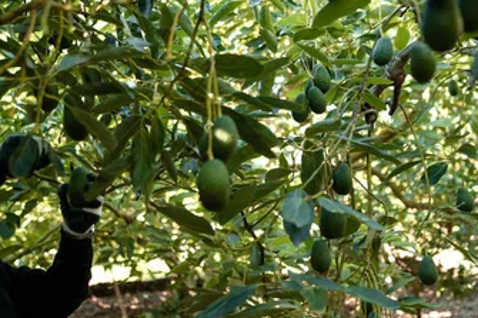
longest dimension the cluster of avocados near <216, 163>
(Unit: cm)
Answer: 16
